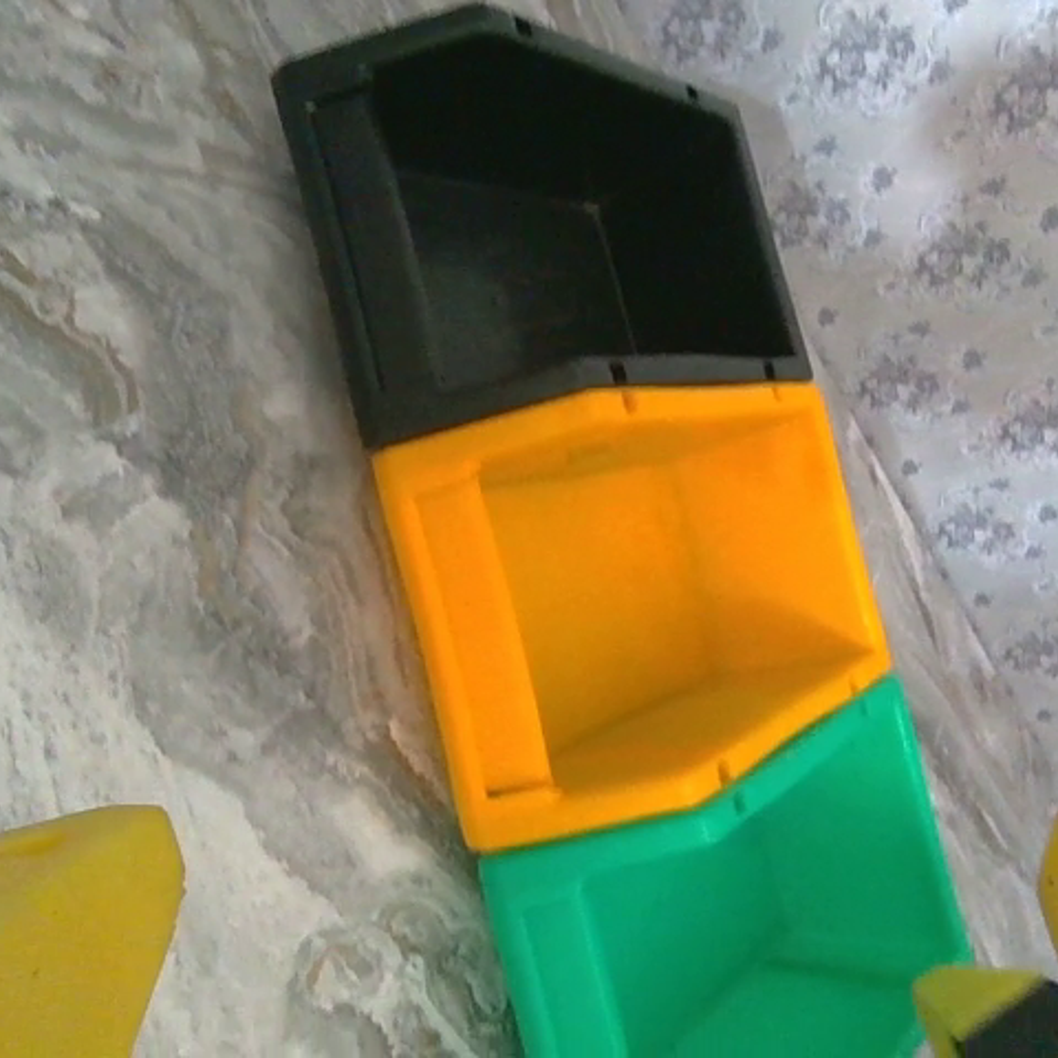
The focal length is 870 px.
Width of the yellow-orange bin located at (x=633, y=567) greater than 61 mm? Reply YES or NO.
YES
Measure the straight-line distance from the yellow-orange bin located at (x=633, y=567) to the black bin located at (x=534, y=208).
160 mm
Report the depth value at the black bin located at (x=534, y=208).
371 mm
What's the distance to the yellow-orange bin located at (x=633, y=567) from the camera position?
365 mm
